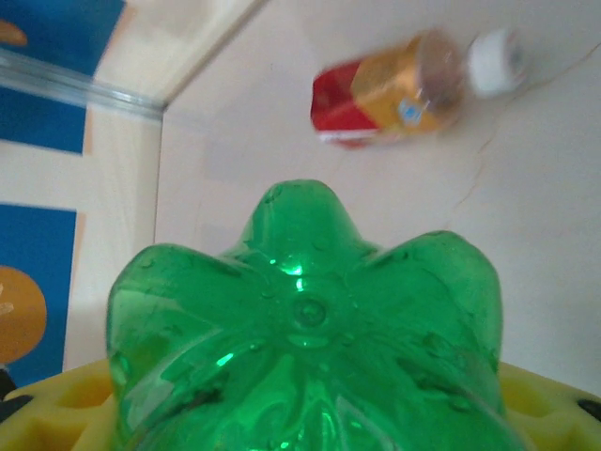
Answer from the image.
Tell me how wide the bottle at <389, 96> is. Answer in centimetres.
Maybe 5.3 centimetres.
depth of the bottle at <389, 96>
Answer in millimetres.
That's 218 millimetres.
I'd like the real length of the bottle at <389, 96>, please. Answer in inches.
Approximately 5.2 inches.
